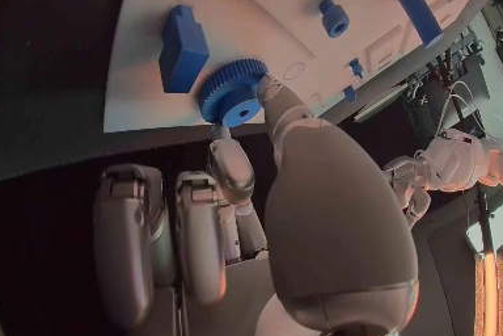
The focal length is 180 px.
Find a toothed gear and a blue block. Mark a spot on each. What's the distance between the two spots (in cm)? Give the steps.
Toothed gear: pixel (229, 96), depth ≈ 11.9 cm
Blue block: pixel (184, 57), depth ≈ 5.6 cm
Offset in the image plane ≈ 0.5 cm
Depth offset = 11.9 − 5.6 = 6.3 cm
Straight-line distance = √(offset in the image plane² + depth offset²) = √(0.5² + 6.3²) = 6.3 cm
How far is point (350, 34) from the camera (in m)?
0.131
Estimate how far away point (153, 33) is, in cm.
6.1
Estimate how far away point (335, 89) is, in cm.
27.8
